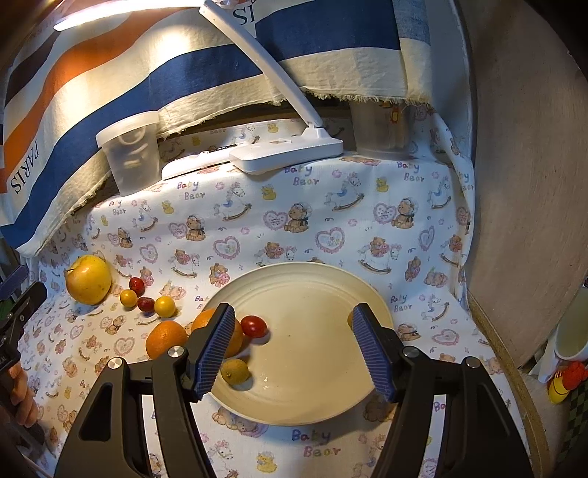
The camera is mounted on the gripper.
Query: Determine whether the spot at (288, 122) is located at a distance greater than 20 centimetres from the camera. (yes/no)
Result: yes
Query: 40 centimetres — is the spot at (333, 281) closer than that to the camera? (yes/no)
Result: yes
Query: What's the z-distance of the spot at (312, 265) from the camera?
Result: 27.3 centimetres
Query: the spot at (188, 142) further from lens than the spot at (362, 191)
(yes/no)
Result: yes
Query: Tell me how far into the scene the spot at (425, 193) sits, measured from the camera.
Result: 23.4 centimetres
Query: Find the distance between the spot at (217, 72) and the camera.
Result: 22.9 centimetres
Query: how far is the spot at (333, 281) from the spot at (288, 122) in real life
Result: 23.5 centimetres
